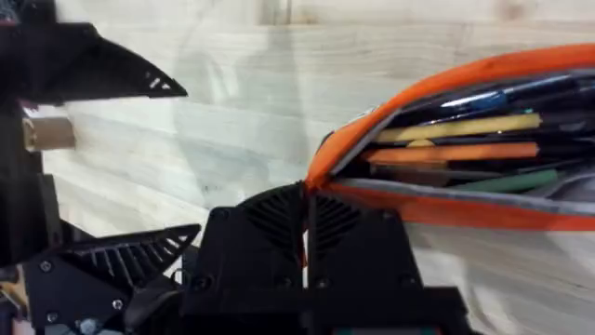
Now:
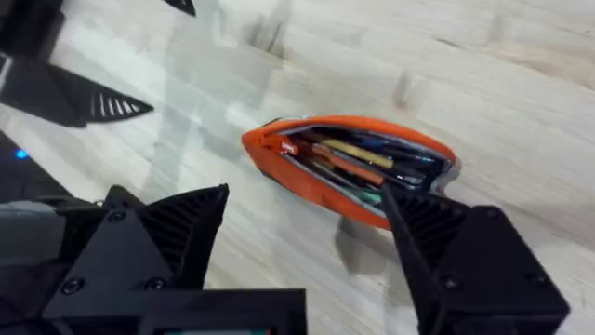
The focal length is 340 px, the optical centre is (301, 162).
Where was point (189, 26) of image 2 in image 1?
[185, 37]
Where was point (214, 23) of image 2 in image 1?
[210, 20]
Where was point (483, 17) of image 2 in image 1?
out of view
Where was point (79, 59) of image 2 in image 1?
[97, 124]
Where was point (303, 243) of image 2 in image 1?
[434, 254]
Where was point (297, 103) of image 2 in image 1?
[352, 74]
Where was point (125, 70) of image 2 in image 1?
[142, 117]
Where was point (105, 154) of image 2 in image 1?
[161, 214]
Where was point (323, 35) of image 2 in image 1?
out of view
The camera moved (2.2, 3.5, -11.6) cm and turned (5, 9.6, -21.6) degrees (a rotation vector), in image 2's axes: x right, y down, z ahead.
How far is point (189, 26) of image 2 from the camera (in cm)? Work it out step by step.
Match in image 1: (185, 37)
Lens distortion: small
Corrected for the turn = (185, 37) rotated by (-5, -9.6, 21.6) degrees = (176, 18)
Shift in x = 176 - 189 = -13 px
Pixels from centre = 176 - 301 = -125 px
Depth = (focal length * move right - pixels from centre * move ahead) / shift = (340 * 2.2 - (-125) * (-11.6)) / (-13) = (748 - 1450) / (-13) = -702 / (-13) = 54.0 cm
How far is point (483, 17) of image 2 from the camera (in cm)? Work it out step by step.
Match in image 1: out of view, so can't triangulate
Estimated depth: about 36.9 cm
